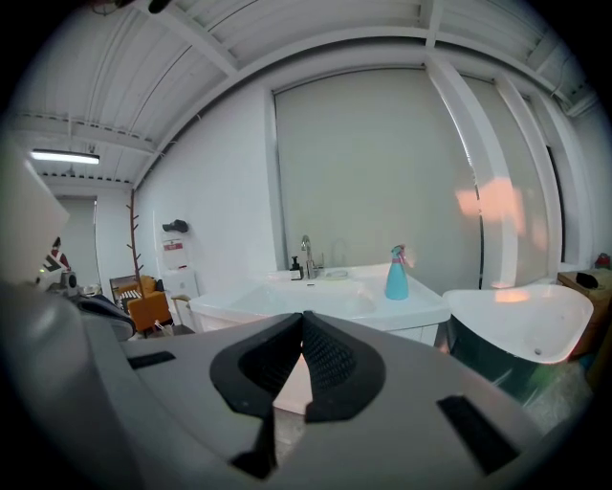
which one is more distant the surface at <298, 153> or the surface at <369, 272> The surface at <298, 153> is more distant.
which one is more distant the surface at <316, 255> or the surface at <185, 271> The surface at <185, 271> is more distant.
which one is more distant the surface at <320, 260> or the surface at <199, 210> The surface at <199, 210> is more distant.
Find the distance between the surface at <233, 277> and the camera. Maybe 113 centimeters.
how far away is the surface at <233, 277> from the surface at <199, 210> About 79 centimeters apart.
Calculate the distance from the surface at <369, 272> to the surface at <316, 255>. approx 40 centimeters
